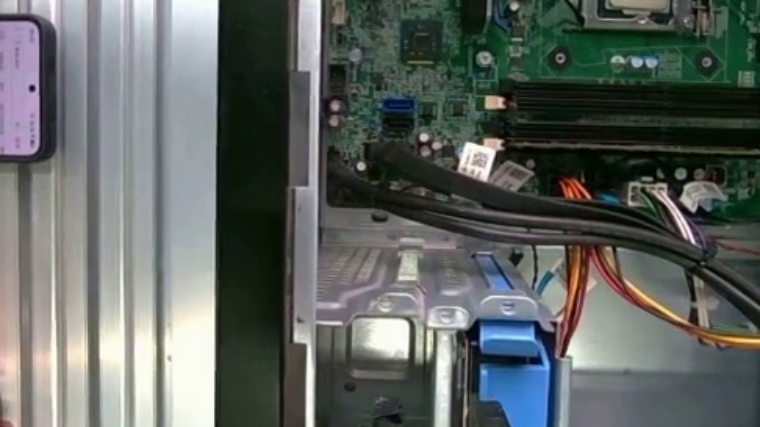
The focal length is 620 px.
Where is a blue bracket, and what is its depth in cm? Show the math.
Position in the image: (515, 365)
Endpoints: (479, 387), (549, 387)
Size in the image = 549 − 479 = 70 px
Actual size ≈ 2.1 cm
Distance from the camera = focal length × actual size / size in the image = 620 × 2.1 / 70 = 18.6 cm
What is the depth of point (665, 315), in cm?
25.1
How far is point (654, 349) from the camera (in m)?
0.340
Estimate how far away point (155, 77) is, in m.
0.342
